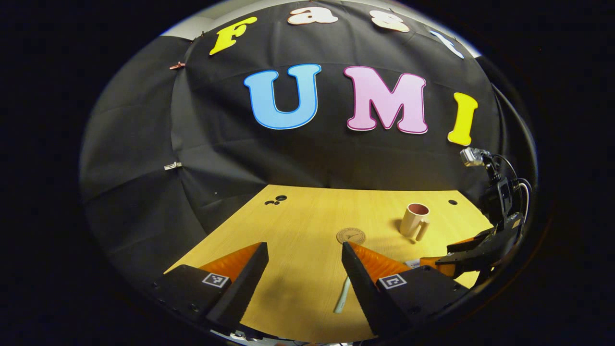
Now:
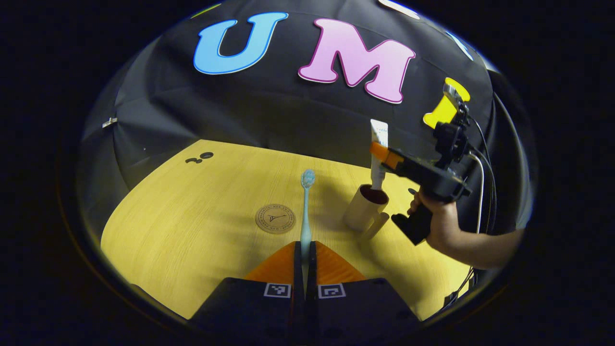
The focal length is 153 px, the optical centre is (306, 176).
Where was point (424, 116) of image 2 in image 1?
[448, 135]
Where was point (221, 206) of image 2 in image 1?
[309, 233]
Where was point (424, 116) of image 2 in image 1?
[447, 135]
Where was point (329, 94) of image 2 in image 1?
[373, 139]
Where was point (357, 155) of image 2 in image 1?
[401, 184]
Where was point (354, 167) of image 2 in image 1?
[401, 193]
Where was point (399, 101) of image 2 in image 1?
[425, 130]
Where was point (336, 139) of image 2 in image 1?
[383, 172]
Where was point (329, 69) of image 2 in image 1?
[369, 117]
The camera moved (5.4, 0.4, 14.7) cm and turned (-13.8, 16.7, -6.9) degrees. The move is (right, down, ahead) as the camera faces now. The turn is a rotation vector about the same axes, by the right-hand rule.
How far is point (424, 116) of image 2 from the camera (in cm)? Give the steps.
Match in image 1: (447, 135)
Lens distortion: too large to triangulate
Depth ≈ 41.7 cm
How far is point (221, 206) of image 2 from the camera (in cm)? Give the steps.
Match in image 1: (309, 233)
Lens distortion: too large to triangulate
Depth ≈ 30.4 cm
